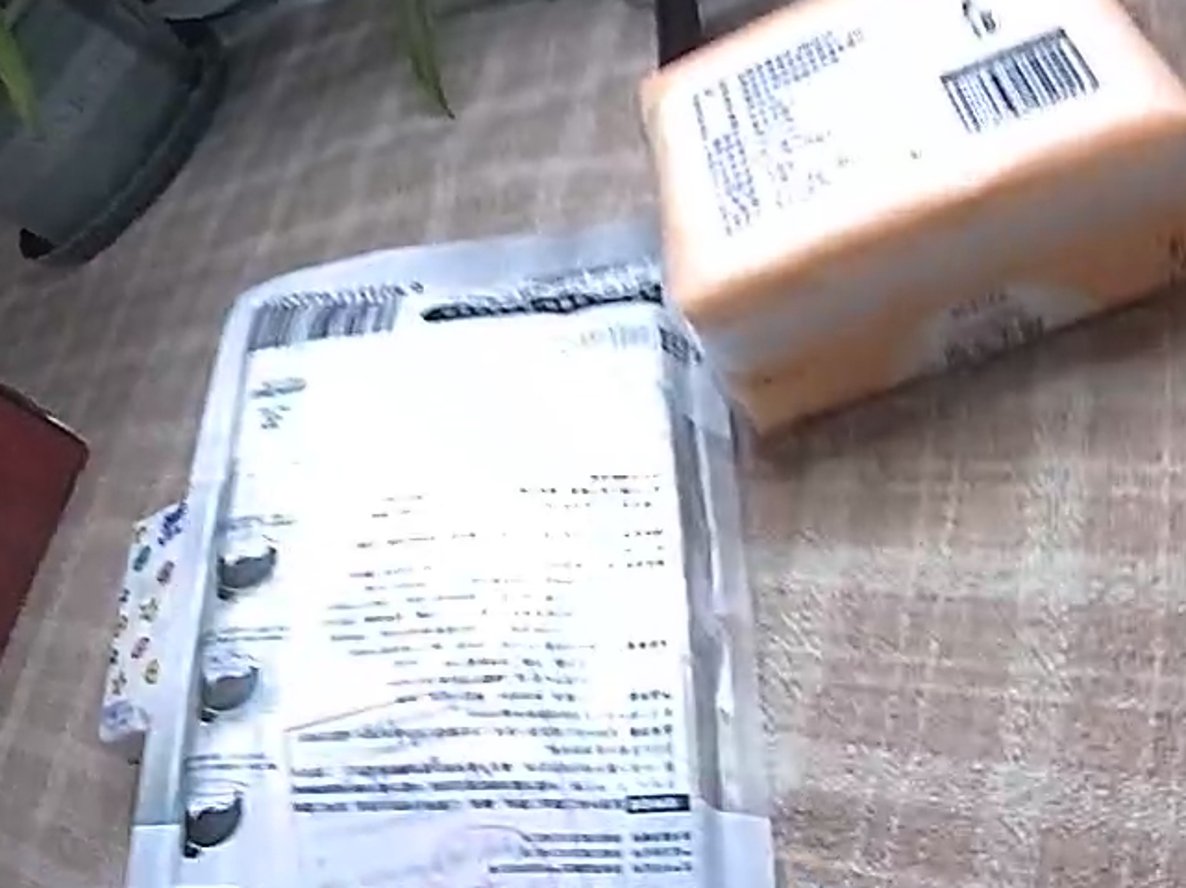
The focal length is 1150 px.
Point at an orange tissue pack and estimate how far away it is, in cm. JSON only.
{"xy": [924, 158], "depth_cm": 18.7}
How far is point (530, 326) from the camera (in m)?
0.26
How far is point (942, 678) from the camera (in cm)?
19.7
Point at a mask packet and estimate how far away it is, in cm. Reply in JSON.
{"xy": [463, 770], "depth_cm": 20.5}
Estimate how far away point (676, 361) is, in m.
0.25
